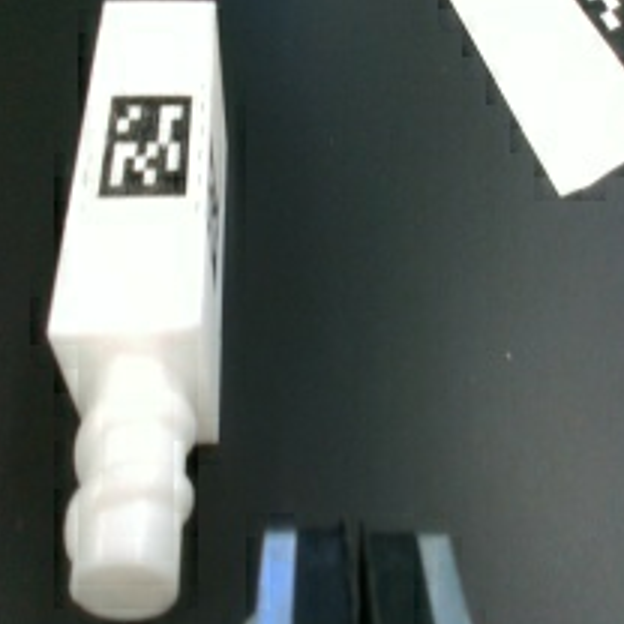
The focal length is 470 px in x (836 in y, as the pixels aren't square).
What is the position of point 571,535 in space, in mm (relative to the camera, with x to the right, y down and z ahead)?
(65, 32, 118)

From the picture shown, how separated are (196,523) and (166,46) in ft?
0.225

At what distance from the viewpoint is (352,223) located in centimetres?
15.0

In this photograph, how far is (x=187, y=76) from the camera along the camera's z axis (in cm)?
12.0

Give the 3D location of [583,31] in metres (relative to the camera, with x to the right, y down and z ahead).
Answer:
(0.110, -0.064, 0.190)

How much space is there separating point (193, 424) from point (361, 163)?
8.1 cm

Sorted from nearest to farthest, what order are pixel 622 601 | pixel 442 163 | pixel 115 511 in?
pixel 115 511, pixel 622 601, pixel 442 163

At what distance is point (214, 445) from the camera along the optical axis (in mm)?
123

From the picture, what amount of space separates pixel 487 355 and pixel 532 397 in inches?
0.53

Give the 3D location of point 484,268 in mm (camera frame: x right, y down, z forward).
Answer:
(54, -8, 146)

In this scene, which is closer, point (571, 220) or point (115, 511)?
point (115, 511)

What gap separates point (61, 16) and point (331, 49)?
0.101m

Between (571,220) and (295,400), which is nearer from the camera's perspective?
(295,400)

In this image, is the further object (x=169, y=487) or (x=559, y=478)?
(x=559, y=478)

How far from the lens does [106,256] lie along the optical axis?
0.330 ft

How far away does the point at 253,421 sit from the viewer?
125mm

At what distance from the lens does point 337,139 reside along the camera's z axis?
0.535 ft

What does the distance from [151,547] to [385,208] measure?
94mm

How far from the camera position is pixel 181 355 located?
9.9cm

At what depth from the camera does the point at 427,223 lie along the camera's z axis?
15.2 centimetres

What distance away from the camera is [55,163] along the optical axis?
15.4cm

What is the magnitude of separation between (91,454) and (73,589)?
14mm

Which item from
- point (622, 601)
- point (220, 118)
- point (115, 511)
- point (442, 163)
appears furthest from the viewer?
point (442, 163)
